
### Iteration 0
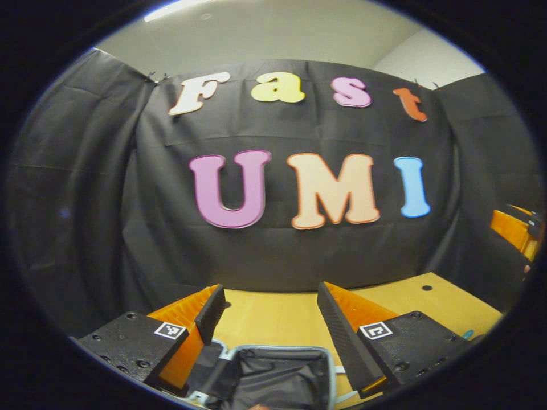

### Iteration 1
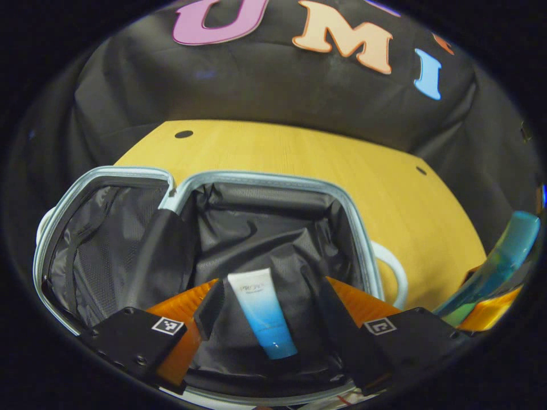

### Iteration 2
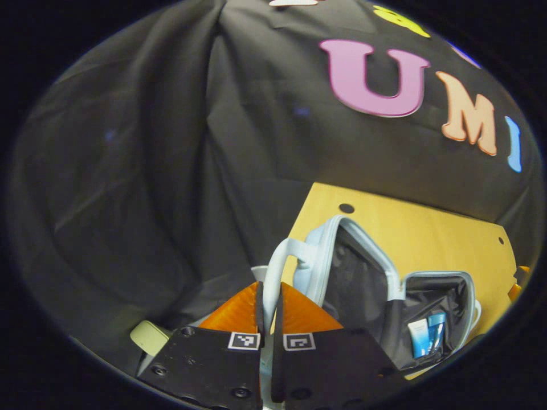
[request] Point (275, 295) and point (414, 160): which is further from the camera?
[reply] Point (414, 160) is the more distant one.
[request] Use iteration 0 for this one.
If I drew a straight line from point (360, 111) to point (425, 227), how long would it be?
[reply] About 61.9 centimeters, straight-line.
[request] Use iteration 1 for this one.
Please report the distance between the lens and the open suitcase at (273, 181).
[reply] 24.9 centimeters from the camera.
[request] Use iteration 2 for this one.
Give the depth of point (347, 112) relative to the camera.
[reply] 45.4 centimeters or so.
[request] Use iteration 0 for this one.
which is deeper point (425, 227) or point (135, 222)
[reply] Point (135, 222) is further away.
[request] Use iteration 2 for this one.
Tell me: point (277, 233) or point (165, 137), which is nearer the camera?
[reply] Point (165, 137), by the look of it.
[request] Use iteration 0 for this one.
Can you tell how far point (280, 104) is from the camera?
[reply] Around 62.4 centimeters.
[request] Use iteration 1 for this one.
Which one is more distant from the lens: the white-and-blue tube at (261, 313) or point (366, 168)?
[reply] Point (366, 168), by depth.
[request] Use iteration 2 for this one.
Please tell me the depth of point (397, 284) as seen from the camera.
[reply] Roughly 25.7 centimeters.
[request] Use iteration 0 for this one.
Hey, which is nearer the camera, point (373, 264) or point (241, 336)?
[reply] Point (241, 336) is closer to the camera.
